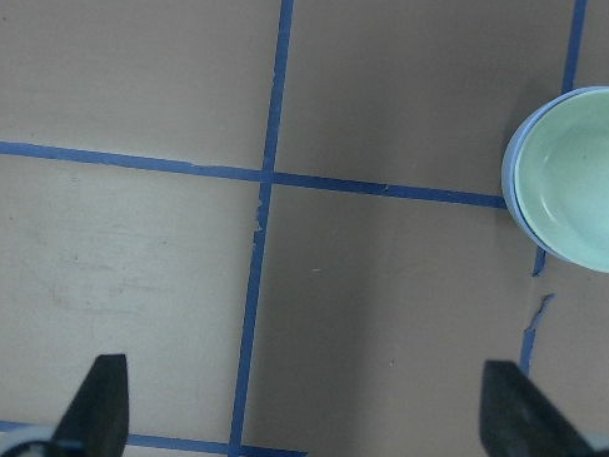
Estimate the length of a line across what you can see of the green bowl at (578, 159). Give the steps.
True size: about 12.7 cm
Edge pixels: (576, 97), (576, 262)
Size in pixels = 262 - 97 = 165 px
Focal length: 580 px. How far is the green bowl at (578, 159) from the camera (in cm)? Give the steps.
Distance = focal length * true size / size in pixels = 580 * 12.7 / 165 = 44.6 cm
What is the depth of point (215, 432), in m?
0.509
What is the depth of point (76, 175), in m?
0.491
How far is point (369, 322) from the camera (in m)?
0.501
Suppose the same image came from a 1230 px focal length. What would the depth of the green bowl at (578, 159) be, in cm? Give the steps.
Distance = focal length * true size / size in pixels = 1230 * 12.7 / 165 = 94.7 cm
